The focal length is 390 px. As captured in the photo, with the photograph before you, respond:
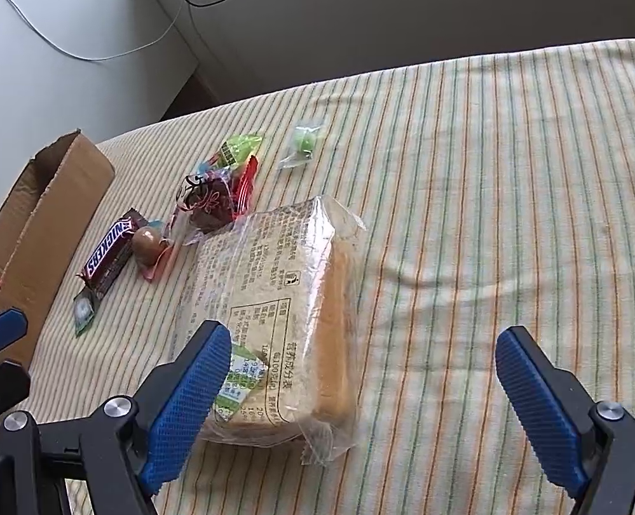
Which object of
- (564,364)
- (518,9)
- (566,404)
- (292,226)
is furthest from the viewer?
(518,9)

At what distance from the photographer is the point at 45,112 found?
49.1 cm

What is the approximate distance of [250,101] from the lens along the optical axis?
1.083 feet

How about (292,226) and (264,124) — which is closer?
(292,226)

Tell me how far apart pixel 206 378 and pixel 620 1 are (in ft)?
2.42

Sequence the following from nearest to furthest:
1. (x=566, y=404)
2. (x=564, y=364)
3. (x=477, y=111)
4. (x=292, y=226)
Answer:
(x=566, y=404) → (x=564, y=364) → (x=292, y=226) → (x=477, y=111)

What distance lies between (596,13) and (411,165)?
568 millimetres

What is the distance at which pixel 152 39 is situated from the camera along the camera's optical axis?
0.66m

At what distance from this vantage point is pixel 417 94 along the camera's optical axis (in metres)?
0.24

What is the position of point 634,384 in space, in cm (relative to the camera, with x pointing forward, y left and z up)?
(11.0, -12.1, -5.4)

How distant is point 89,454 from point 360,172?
0.20 m

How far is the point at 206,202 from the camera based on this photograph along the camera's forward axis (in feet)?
0.77

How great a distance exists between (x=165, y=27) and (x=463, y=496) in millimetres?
888

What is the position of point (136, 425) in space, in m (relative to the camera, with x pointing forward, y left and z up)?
(0.072, 0.039, -0.036)

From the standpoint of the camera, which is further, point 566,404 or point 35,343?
point 35,343

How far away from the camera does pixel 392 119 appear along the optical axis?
0.789 ft

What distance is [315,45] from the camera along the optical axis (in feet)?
2.17

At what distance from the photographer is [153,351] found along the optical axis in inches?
9.01

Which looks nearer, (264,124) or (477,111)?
(477,111)

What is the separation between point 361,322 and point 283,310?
0.150 feet

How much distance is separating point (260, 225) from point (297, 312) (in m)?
0.05

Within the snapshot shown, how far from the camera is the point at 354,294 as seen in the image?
19.1 centimetres

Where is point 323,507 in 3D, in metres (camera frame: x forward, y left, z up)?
(0.143, 0.000, -0.107)
